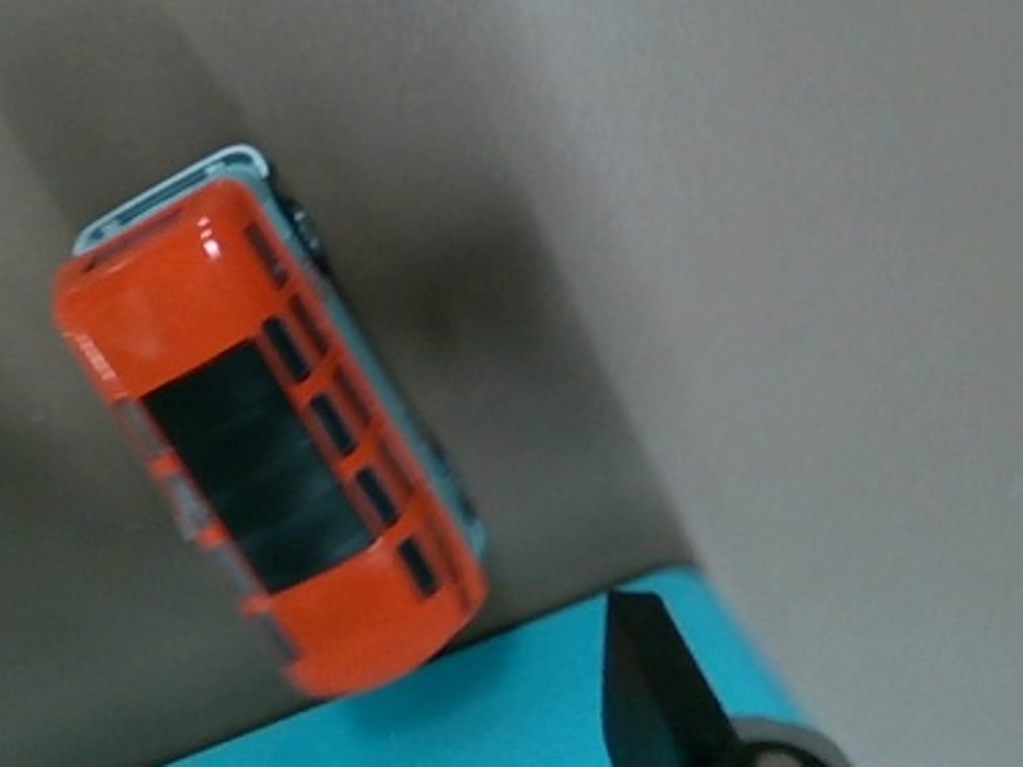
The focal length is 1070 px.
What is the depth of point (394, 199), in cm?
25.3
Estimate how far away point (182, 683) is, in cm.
28.2
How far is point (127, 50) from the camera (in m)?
0.247
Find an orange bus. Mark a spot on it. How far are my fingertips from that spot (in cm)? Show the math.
Where the fingertips would meet: pixel (302, 617), depth ≈ 16.4 cm
Orange bus: pixel (284, 446), depth ≈ 21.3 cm
Forward = object depth - fingertip depth = 21.3 - 16.4 = 4.9 cm
Right of the fingertips ≈ -0.7 cm
Down from the fingertips ≈ -1.6 cm
Straight-line distance = sqrt(forward^2 + right^2 + down^2) = sqrt(4.9^2 + (-0.7)^2 + (-1.6)^2) = 5.2 cm
